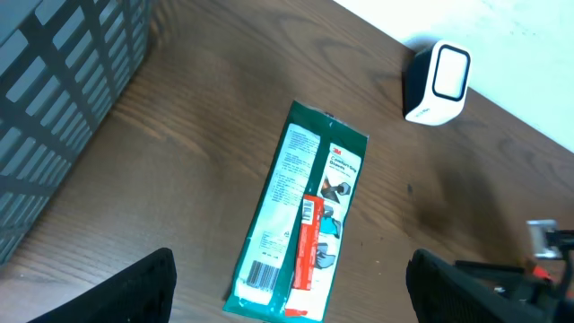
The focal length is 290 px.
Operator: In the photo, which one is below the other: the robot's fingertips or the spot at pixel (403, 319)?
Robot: the spot at pixel (403, 319)
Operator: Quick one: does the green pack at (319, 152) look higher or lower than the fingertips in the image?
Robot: higher
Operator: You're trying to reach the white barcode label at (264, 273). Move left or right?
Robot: left
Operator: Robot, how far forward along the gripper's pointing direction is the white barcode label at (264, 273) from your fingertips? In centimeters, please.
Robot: 19.7
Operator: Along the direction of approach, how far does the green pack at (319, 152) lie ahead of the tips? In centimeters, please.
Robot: 32.3
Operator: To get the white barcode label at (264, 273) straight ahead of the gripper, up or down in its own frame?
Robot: down
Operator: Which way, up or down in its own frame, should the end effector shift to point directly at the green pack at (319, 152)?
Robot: down
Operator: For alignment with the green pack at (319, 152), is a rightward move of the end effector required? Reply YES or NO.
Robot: YES
